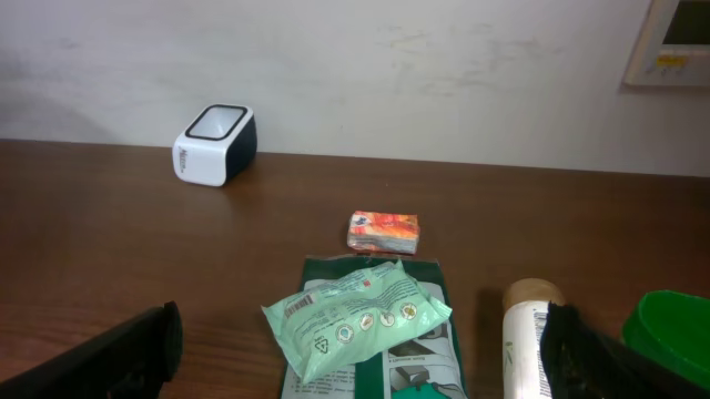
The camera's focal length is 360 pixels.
Comparing how far the surface at (x=152, y=205) and the surface at (x=359, y=317) are from the camera, the nearer is the surface at (x=359, y=317).
The Euclidean distance from the surface at (x=359, y=317) to the surface at (x=663, y=78) measures 22.2 in.
The distance between the lens and the surface at (x=358, y=181) is 21.6 in.
